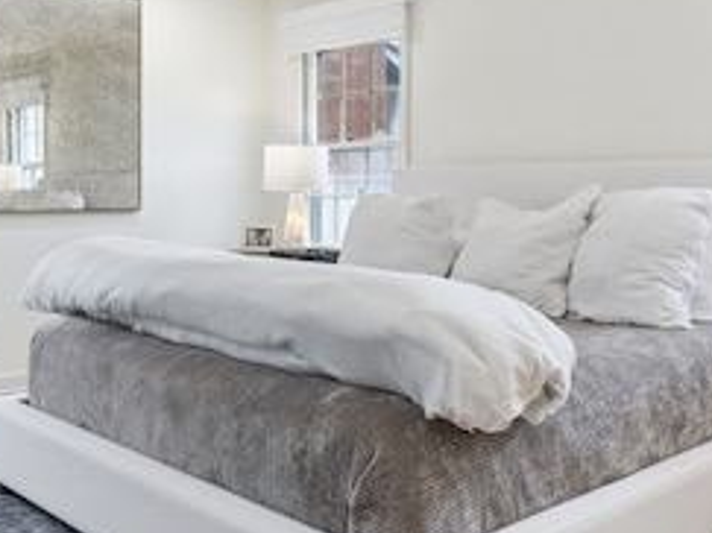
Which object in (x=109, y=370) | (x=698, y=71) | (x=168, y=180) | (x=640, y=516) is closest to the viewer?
(x=640, y=516)

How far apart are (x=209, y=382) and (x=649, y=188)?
2084 millimetres

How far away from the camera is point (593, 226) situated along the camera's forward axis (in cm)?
338

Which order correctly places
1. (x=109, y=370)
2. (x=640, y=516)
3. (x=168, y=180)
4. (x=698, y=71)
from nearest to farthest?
(x=640, y=516) → (x=109, y=370) → (x=698, y=71) → (x=168, y=180)

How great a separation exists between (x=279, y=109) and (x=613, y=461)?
3.93 m

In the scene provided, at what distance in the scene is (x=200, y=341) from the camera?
2566 millimetres

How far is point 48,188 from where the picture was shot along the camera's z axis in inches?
195

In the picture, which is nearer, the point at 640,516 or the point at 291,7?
the point at 640,516

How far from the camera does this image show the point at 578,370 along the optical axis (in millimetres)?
2444

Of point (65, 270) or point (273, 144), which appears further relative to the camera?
point (273, 144)

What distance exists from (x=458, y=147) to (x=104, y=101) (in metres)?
2.02

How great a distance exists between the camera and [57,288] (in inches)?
125

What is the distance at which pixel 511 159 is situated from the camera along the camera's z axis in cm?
447

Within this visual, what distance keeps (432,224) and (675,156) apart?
1.05m

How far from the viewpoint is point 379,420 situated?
1.98m

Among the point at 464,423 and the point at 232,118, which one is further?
the point at 232,118

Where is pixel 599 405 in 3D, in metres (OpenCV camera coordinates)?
(0.61, 0.34, 2.39)

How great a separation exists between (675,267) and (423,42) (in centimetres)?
221

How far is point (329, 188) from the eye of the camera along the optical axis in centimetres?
566

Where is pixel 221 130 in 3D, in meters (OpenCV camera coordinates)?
(-0.86, -0.87, 5.76)

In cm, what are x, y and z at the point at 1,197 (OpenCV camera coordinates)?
(-186, -37, 478)

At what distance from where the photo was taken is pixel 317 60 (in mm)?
5661

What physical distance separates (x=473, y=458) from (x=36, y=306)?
192 centimetres
